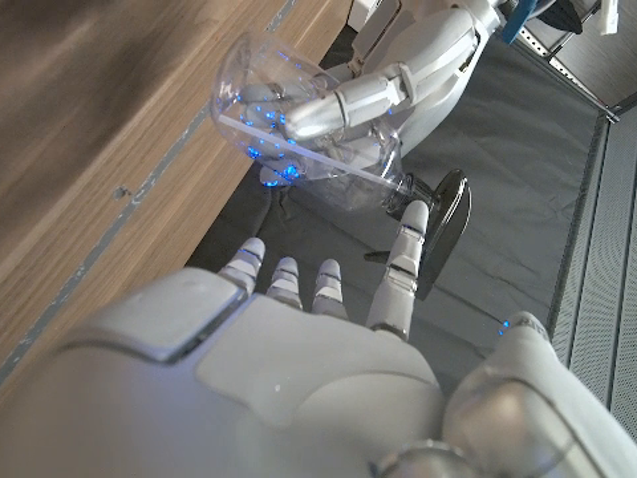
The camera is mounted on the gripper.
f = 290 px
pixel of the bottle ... column 442, row 237
